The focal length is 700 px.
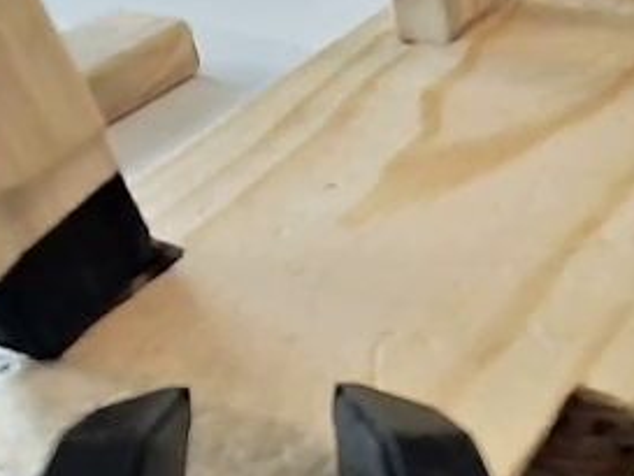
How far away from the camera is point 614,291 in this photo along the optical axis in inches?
5.24

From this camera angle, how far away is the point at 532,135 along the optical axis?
17.9 cm

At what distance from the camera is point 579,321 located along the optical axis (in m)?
0.13

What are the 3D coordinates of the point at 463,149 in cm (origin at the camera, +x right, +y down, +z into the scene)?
(3.3, -1.9, 17.6)

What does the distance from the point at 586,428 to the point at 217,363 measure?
0.06 m

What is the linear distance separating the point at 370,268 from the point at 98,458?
0.08 meters

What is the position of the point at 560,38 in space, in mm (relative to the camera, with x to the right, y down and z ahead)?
(66, -53, 219)

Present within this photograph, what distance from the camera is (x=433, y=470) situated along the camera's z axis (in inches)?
2.82

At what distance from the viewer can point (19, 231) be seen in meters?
0.12

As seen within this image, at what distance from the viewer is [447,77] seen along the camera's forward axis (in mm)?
204

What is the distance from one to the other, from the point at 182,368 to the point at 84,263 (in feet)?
0.10

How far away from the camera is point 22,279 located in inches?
4.80

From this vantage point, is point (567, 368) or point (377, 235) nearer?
point (567, 368)

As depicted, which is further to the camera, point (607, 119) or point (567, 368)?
point (607, 119)

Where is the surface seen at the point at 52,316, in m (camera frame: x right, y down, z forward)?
(-0.049, 0.014, 0.127)

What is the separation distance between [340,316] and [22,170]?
0.201 feet

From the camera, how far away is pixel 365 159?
17.6 cm

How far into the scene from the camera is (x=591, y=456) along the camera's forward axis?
0.12m

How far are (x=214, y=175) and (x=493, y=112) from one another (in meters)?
0.07

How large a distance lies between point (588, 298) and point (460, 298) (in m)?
0.02
